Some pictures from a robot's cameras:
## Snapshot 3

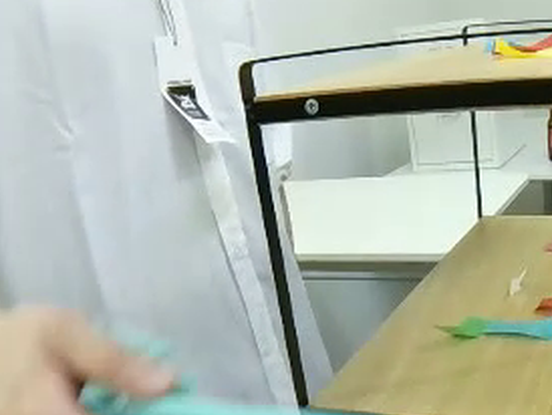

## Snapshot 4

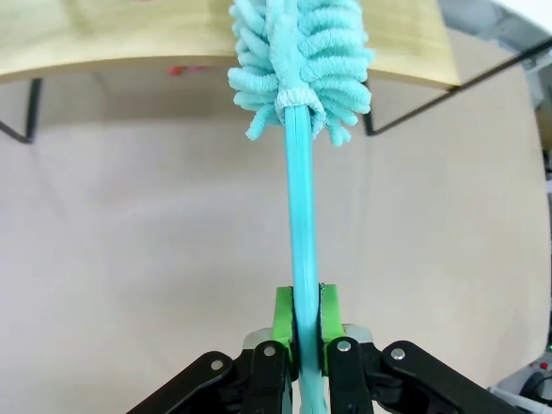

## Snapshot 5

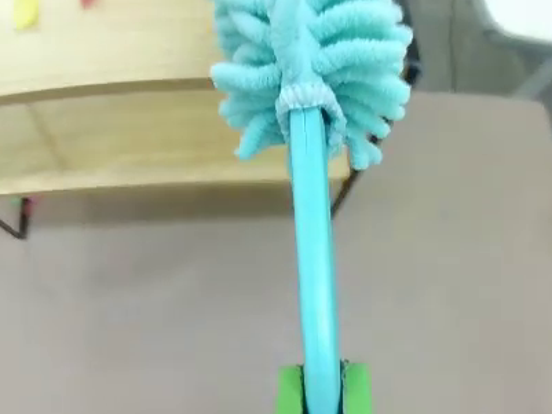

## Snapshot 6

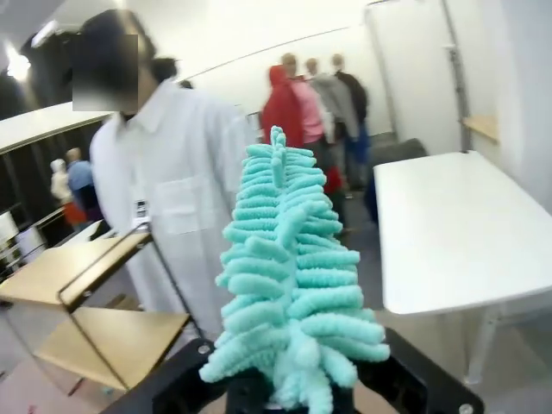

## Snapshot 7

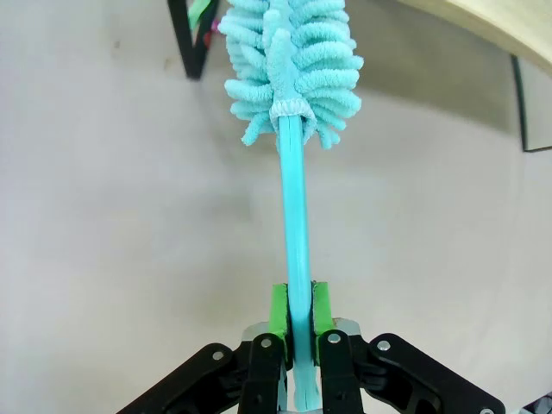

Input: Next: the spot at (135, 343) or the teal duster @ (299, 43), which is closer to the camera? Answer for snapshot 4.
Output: the teal duster @ (299, 43)
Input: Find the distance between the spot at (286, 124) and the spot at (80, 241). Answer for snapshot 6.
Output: 178.8 centimeters
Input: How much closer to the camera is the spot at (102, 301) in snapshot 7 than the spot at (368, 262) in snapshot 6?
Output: 192.9 centimeters
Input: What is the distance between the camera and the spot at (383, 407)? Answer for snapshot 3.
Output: 39.5 centimeters
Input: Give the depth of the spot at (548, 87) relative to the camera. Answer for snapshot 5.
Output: 192.7 centimeters
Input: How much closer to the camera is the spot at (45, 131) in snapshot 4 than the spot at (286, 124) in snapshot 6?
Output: 192.4 centimeters
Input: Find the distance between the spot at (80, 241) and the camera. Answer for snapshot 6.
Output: 201.8 centimeters
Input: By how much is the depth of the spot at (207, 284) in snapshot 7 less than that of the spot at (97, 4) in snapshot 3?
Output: 27.7 centimeters
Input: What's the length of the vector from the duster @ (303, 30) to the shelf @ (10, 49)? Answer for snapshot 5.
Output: 27.1 centimeters
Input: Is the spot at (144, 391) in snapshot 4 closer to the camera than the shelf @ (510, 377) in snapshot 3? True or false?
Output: true
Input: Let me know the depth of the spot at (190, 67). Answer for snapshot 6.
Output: 497.8 centimeters
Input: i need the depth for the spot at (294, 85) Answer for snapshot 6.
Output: 222.9 centimeters
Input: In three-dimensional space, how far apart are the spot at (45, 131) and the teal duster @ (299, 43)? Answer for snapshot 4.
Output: 31.6 centimeters
